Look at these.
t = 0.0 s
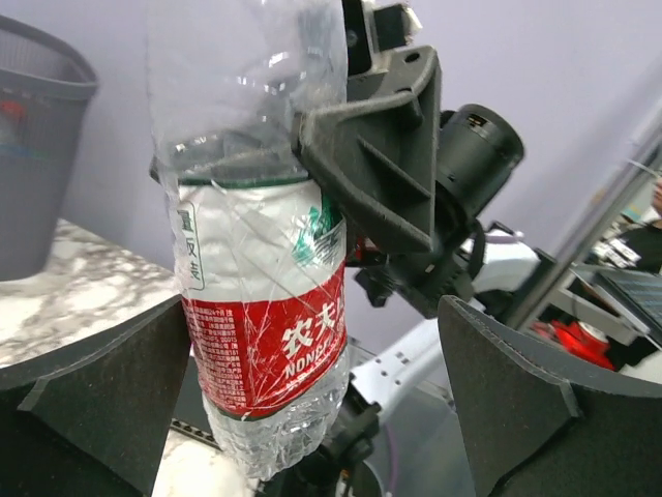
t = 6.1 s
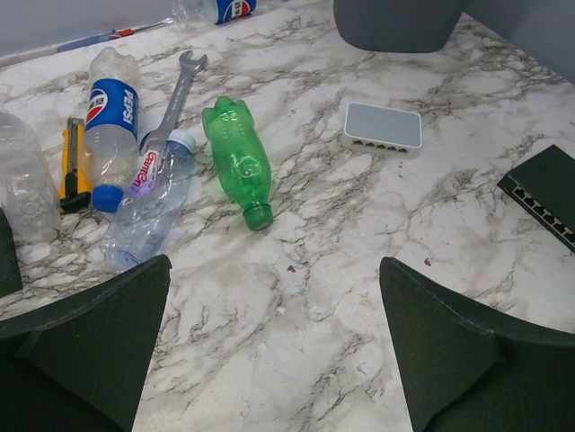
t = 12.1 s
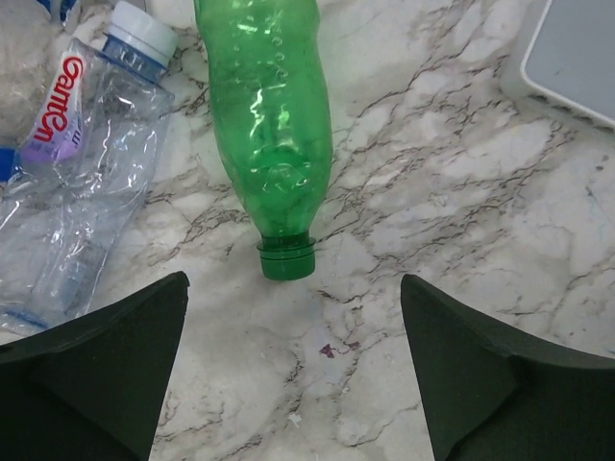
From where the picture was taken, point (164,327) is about 126 millimeters away.
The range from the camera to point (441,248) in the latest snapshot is 233 millimeters.
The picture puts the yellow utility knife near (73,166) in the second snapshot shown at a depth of 410 millimeters.
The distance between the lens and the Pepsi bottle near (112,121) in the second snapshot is 402 millimeters.
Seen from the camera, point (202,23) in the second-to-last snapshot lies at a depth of 612 millimeters.
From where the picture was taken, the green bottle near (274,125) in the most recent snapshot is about 174 millimeters away.
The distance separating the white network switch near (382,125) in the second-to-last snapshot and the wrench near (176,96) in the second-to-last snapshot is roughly 293 millimeters.
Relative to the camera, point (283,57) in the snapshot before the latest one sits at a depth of 576 millimeters.
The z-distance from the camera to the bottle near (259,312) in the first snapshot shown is 112 millimeters.
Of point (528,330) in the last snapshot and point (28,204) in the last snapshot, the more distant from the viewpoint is point (528,330) in the last snapshot.
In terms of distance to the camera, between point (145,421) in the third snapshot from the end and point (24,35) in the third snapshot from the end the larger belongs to point (24,35) in the third snapshot from the end.
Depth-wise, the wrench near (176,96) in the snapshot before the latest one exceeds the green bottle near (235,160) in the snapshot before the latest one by 116 millimeters.
